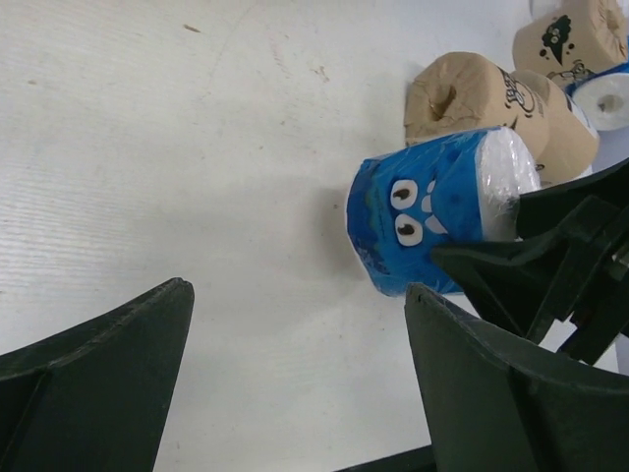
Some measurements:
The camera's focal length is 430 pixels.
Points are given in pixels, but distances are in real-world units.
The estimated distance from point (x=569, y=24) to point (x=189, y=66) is 516 mm.
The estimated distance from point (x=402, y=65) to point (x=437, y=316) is 422 mm.
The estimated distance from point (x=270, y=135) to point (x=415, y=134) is 167 mm.
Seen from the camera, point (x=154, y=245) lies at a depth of 287 mm.
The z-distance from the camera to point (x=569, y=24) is 561 mm.
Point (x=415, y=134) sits 443 mm from the camera.
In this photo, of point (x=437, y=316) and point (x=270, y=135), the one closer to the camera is point (x=437, y=316).
